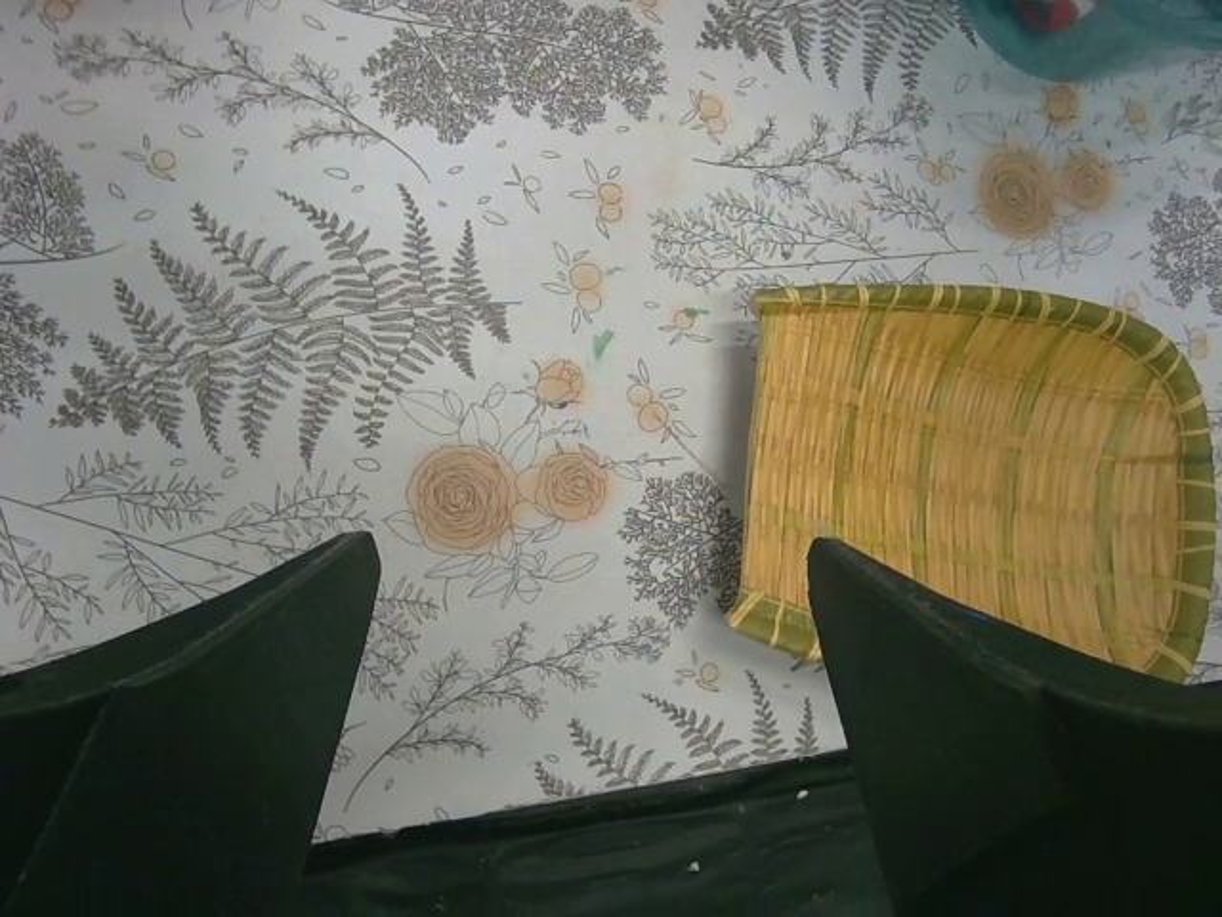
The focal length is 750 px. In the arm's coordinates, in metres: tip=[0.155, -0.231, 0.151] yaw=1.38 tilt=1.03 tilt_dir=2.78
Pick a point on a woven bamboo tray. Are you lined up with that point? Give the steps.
Woven bamboo tray: at (999, 440)
Spot straight below the gripper: (492, 559)
Offset right in the picture ≈ 0.214 m
Offset up in the picture ≈ 0.053 m
Picture right, in the arm's axes = (cos(yaw), sin(yaw)) = (cos(1.38), sin(1.38)) = (0.190, 0.982)
Picture up, in the arm's axes = (-sin(yaw), cos(yaw)) = (-0.982, 0.190)
Move = offset right × picture right + offset up × picture up = 0.214 × (0.190, 0.982) + 0.053 × (-0.982, 0.190) = (-0.011, 0.220) m
New position = tip + move = (0.155, -0.231) + (-0.011, 0.220) = (0.144, -0.011) m
Distance to move = √((-0.011)² + 0.220²) = 0.220 m
Lined up (within 0.02 m)? 0.220 ≥ 0.02, so no
